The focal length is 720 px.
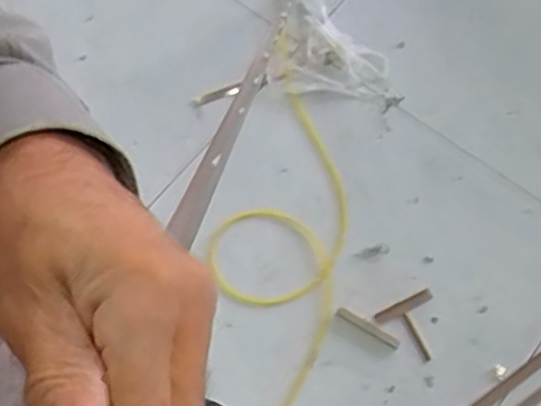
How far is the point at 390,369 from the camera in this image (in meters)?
1.353

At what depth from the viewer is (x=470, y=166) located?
4.998ft

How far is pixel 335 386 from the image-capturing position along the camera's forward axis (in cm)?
133.9

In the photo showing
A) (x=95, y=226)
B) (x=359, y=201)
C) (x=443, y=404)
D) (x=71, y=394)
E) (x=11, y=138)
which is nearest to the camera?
(x=71, y=394)

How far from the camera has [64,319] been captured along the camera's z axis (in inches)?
9.23

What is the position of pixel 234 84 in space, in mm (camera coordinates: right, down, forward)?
(-77, -250, 1543)

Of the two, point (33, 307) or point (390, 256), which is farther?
point (390, 256)

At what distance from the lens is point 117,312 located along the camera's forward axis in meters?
0.230

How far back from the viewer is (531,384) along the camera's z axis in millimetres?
1353

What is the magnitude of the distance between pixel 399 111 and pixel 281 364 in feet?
2.023

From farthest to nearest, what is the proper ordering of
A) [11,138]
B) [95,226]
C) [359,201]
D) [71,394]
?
[359,201]
[11,138]
[95,226]
[71,394]

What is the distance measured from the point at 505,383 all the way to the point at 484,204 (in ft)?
1.203

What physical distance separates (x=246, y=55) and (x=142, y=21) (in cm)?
29.7

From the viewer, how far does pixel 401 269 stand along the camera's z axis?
1.426m

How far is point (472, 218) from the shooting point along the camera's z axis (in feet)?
4.815

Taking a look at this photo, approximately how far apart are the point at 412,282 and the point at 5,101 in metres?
1.190

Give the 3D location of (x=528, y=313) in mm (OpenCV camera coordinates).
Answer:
(505, 216, 1392)

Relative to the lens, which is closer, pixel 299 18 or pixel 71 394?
pixel 71 394

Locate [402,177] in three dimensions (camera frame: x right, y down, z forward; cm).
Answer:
(28.0, -5.3, 152.2)

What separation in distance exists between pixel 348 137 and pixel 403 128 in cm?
12.7

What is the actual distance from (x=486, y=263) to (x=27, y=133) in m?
1.265

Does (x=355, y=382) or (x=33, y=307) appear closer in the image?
(x=33, y=307)

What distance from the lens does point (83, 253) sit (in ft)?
0.782
